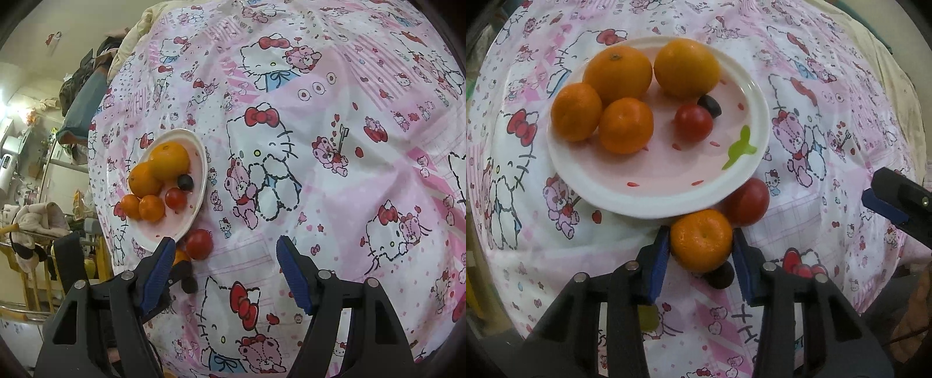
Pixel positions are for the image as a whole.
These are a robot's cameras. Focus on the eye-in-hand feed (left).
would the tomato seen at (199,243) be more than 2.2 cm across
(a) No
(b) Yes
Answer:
b
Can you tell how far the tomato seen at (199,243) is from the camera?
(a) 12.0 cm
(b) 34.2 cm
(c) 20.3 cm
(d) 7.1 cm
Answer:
c
